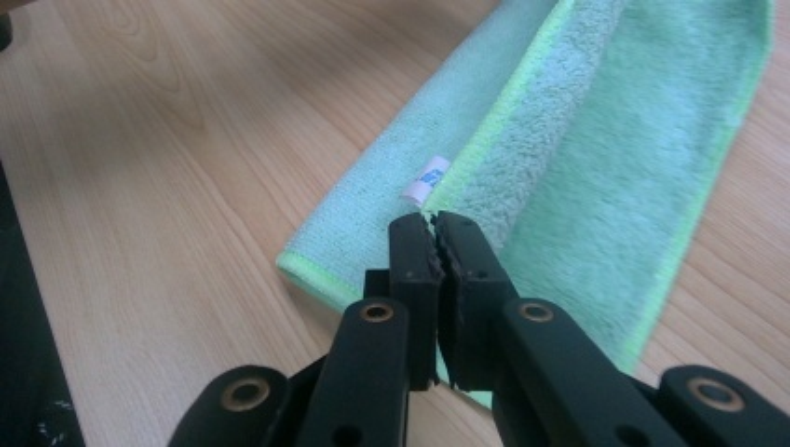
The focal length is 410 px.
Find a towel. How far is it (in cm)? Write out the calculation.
Pixel: (615, 95)
Edges: (416, 96), (697, 216)
Size in pixels = √((697 - 416)² + (216 - 96)²) = 306 px
Actual size ≈ 13.5 cm
Depth = focal length × actual size / size in pixels = 410 × 13.5 / 306 = 18.1 cm
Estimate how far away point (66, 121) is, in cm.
23.7
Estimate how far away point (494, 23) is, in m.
0.226
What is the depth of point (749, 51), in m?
0.197
